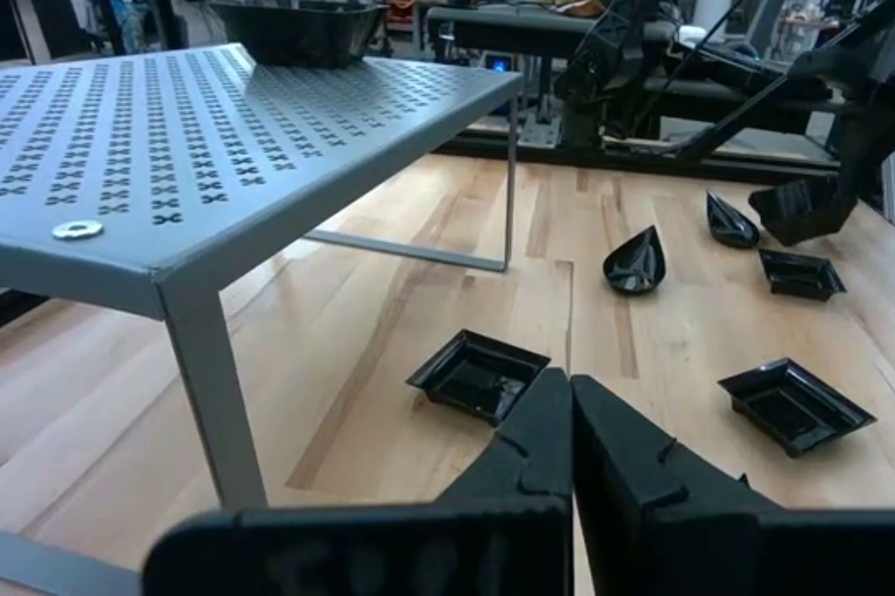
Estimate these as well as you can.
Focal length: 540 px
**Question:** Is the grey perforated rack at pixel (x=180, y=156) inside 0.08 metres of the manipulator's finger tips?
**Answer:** No.

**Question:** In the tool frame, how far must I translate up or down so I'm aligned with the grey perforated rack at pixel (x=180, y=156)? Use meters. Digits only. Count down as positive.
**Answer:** -0.040

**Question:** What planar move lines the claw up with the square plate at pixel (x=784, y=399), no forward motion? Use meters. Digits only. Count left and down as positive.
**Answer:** (-0.145, 0.110)

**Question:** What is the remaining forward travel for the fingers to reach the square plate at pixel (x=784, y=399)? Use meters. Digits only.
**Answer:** 0.188

